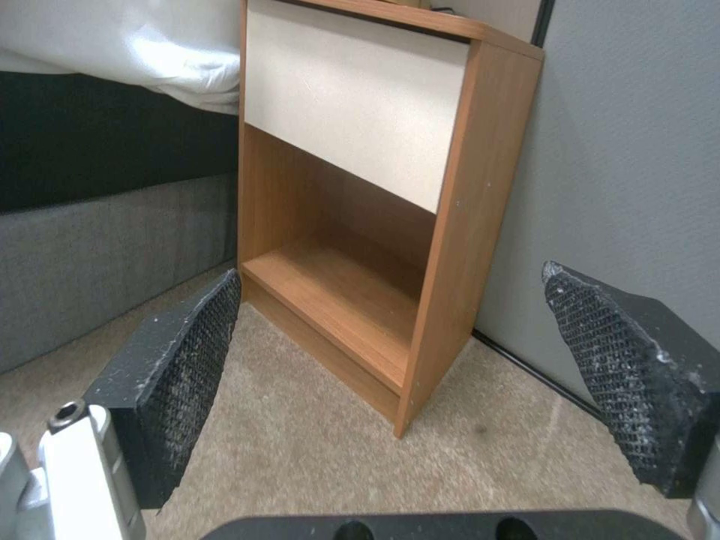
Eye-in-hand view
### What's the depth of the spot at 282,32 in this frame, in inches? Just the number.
16.0

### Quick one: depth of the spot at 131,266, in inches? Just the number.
20.0

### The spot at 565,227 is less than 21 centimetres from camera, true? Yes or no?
No.

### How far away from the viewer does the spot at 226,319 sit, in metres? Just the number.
0.111

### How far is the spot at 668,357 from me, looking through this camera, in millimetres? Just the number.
76

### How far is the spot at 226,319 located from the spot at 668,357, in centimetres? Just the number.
11.2

